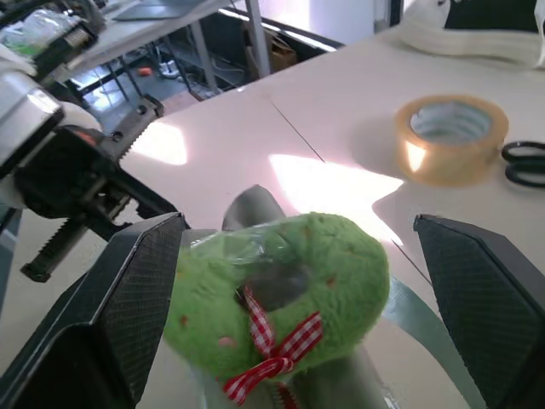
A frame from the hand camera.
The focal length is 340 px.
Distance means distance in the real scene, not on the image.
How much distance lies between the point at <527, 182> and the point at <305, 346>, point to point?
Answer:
30.9 cm
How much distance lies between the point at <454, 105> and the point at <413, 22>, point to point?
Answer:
25.7 cm
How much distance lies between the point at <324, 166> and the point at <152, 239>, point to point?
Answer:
34.9 cm
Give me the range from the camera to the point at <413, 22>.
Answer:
54.2 cm
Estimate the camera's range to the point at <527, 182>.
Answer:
31.2 cm
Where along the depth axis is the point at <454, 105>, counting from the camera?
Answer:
36.8 cm
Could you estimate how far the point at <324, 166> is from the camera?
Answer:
41.1 cm
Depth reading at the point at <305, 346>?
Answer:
11.8 cm
